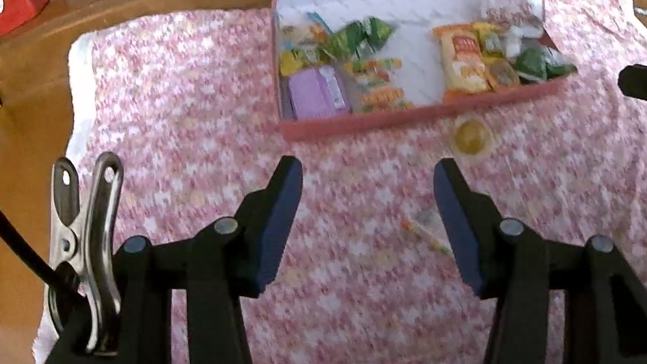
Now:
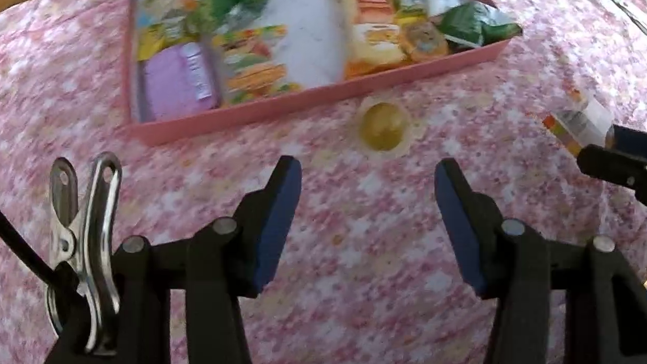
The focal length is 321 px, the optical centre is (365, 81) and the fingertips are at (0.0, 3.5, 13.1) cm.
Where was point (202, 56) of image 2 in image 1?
[337, 77]
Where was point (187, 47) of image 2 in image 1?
[324, 69]
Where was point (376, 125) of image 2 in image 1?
[466, 136]
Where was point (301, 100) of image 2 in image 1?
[411, 114]
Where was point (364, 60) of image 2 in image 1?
[459, 88]
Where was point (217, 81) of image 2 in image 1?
[348, 96]
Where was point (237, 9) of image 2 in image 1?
[364, 43]
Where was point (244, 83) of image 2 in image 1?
[373, 99]
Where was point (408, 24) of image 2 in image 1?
[491, 63]
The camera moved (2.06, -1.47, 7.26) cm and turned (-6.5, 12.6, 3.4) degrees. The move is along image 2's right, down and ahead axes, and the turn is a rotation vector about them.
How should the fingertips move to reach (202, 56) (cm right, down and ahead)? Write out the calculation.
Match in image 1: (337, 77)
Lens distortion: too large to triangulate
Depth ≈ 18.7 cm
Right of the camera ≈ -10.5 cm
Down from the camera ≈ -1.6 cm
From the fingertips = (right, down, depth) - fingertips = (-10.5, -1.6, 18.7) - (0.0, 3.5, 13.1) = (-10.5, -5.1, 5.6) cm
Is that point where the fingertips would close? no
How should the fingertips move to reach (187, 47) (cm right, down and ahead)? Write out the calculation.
Match in image 1: (324, 69)
Lens distortion: too large to triangulate
Depth ≈ 18.7 cm
Right of the camera ≈ -11.7 cm
Down from the camera ≈ -2.2 cm
From the fingertips = (right, down, depth) - fingertips = (-11.7, -2.2, 18.7) - (0.0, 3.5, 13.1) = (-11.7, -5.7, 5.6) cm
Is that point where the fingertips would close? no
